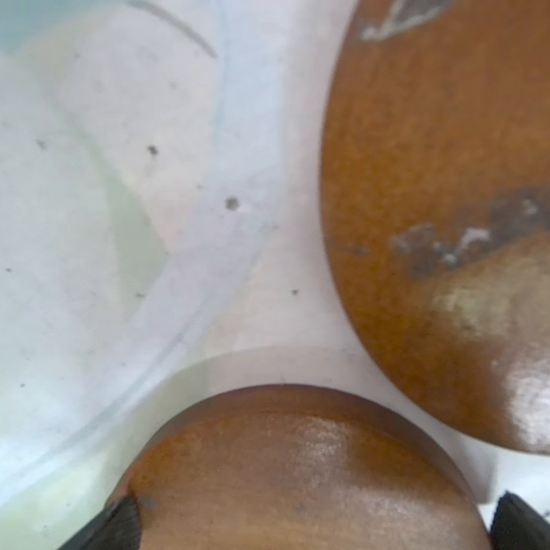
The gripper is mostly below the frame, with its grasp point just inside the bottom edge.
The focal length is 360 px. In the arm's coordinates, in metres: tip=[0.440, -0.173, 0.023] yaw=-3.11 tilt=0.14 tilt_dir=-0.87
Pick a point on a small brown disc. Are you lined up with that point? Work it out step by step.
Small brown disc: pixel (310, 537)
Where the gripper would land: (319, 518)
Error right in the image ~ -0.001 m
Error up in the image ~ -0.001 m
Image right, in the arm's axes = (cos(yaw), sin(yaw)) = (cos(-3.11), sin(-3.11)) = (-1.000, -0.032)
Image up, in the arm's axes = (-sin(yaw), cos(yaw)) = (0.032, -1.000)
Move = error right * image right + error up * image up = -0.001 * (-1.000, -0.032) + (-0.001) * (0.032, -1.000) = (0.001, 0.001) m
Goal = tip + move = (0.440, -0.173) + (0.001, 0.001) = (0.441, -0.172) m
Distance to move = sqrt(0.001**2 + 0.001**2) = 0.001 m
Lined up (within 0.02 m)? 0.001 < 0.02, so yes
